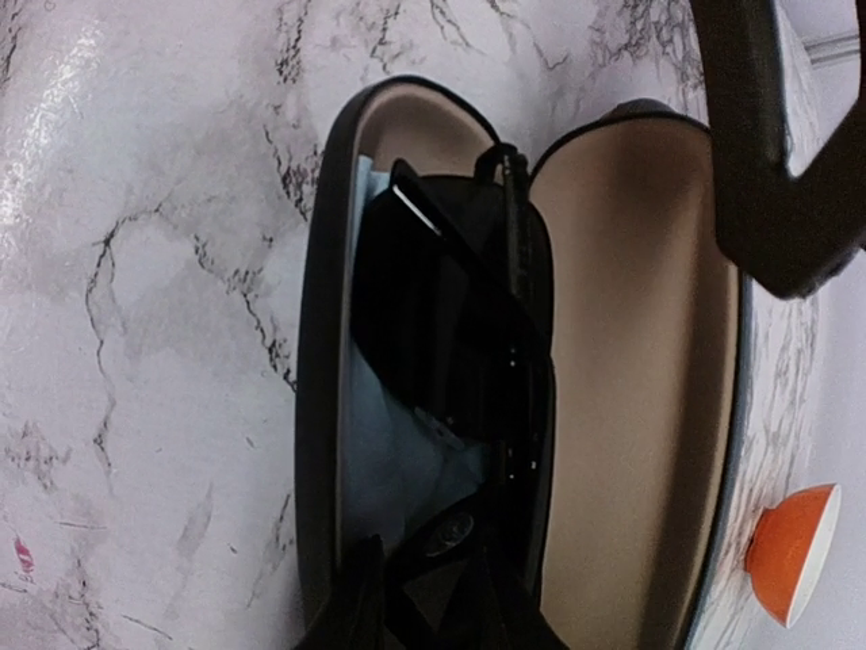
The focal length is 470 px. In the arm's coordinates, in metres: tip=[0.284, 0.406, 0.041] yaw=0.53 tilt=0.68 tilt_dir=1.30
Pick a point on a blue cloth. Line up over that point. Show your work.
Blue cloth: at (407, 473)
Going straight down, the gripper lands at: (427, 558)
Offset right in the picture ≈ -0.003 m
Offset up in the picture ≈ 0.020 m
Picture right, in the arm's axes = (cos(yaw), sin(yaw)) = (cos(0.53), sin(0.53)) = (0.863, 0.506)
Picture up, in the arm's axes = (-sin(yaw), cos(yaw)) = (-0.506, 0.863)
Move = offset right * picture right + offset up * picture up = -0.003 * (0.863, 0.506) + 0.020 * (-0.506, 0.863) = (-0.013, 0.016) m
New position = tip + move = (0.284, 0.406) + (-0.013, 0.016) = (0.271, 0.422) m
Length of the move = sqrt((-0.013)^2 + 0.016^2) = 0.021 m
Lined up already (within 0.02 m)? 0.021 >= 0.02, so no
